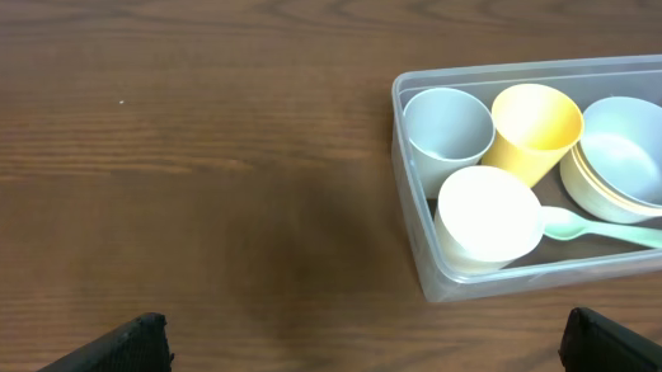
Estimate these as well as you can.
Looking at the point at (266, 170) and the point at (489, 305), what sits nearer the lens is the point at (489, 305).
